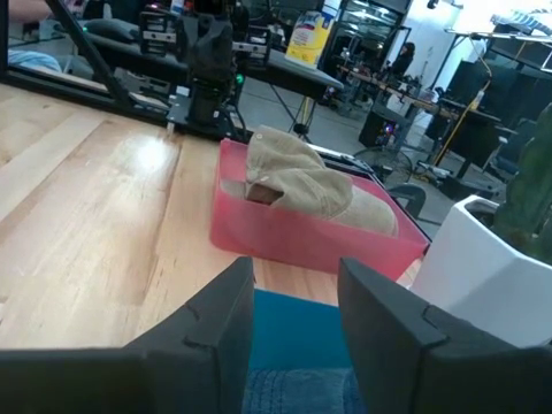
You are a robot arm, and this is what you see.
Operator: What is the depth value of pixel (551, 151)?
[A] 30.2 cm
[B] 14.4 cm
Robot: [A]
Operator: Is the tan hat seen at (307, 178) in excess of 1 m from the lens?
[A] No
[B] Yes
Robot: [A]
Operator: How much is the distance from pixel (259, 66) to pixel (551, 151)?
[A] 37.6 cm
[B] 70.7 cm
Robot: [A]
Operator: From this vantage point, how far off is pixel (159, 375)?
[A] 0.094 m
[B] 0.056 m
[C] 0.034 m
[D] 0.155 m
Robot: [C]
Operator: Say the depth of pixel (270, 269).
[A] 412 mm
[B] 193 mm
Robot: [A]
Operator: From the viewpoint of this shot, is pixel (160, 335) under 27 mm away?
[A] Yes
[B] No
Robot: [B]
